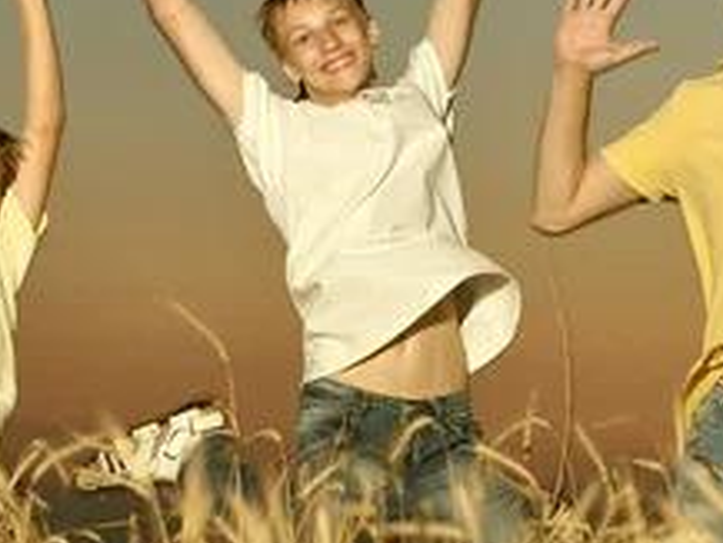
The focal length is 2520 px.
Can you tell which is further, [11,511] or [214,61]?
[214,61]

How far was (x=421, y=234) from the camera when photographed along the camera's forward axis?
6787mm

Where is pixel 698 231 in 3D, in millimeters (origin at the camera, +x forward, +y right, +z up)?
(6762, 899, 107)

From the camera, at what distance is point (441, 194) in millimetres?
6978

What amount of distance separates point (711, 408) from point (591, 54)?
1027 millimetres

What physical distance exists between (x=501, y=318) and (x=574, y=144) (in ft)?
1.68

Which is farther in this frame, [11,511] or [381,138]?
[381,138]

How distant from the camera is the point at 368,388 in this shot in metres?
6.62

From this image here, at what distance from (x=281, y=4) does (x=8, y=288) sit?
128 cm

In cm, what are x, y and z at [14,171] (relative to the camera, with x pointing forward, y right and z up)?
(773, -107, 31)

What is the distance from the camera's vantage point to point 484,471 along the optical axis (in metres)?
6.32

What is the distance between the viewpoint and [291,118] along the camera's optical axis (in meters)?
6.96

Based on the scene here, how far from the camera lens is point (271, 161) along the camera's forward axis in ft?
22.6

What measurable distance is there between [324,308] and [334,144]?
1.57ft

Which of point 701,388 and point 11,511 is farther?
point 701,388

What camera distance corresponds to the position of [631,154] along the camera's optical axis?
6.82m

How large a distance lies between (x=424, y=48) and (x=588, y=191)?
0.74 meters

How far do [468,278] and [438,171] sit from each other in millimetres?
349

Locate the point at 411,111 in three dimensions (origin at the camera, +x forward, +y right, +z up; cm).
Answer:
(697, 14, 44)

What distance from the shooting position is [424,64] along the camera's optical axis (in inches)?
284

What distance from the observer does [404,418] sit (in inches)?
257
